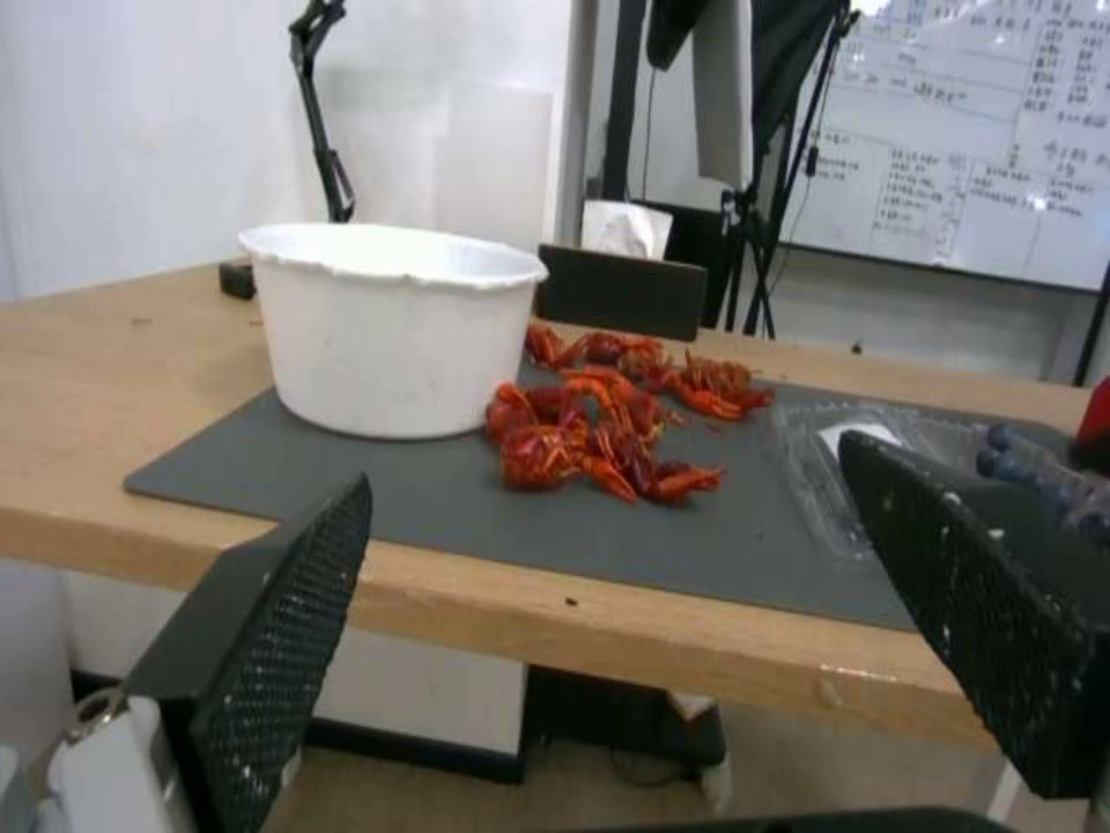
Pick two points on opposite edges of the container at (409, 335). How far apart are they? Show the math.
Real span ~ 17.9 cm
Edge pixels: (263, 318), (520, 348)
Span in the image = sqrt((520 - 263)**2 + (348 - 318)**2) = 259 px
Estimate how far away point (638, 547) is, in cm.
31.5
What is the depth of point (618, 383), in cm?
46.3
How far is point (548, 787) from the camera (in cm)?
114.9
